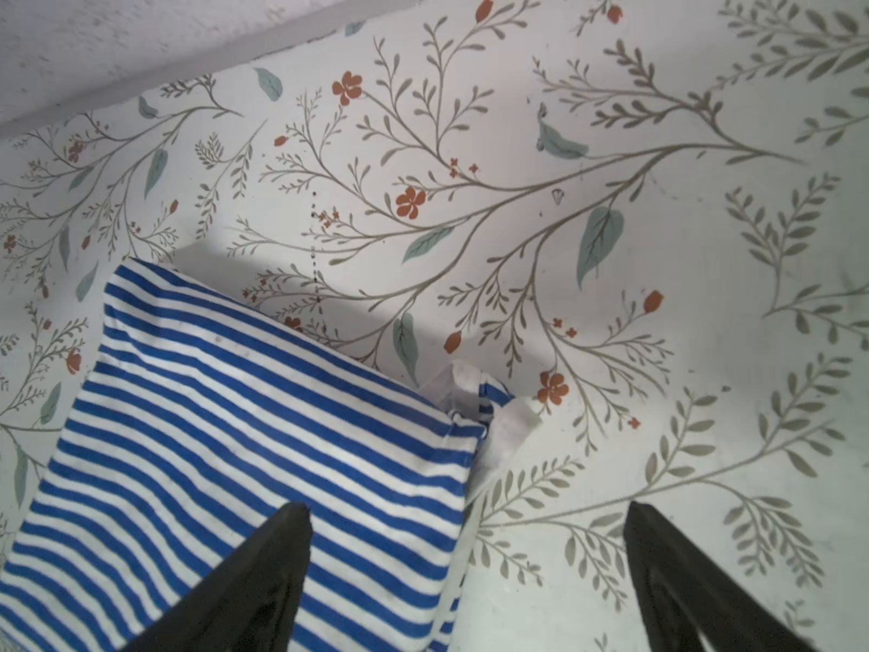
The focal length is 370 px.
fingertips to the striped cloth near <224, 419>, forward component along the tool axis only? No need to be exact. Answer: About 7cm
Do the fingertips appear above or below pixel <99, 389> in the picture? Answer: Below
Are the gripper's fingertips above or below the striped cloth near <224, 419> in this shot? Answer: Below
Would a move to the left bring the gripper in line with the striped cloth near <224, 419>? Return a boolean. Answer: True
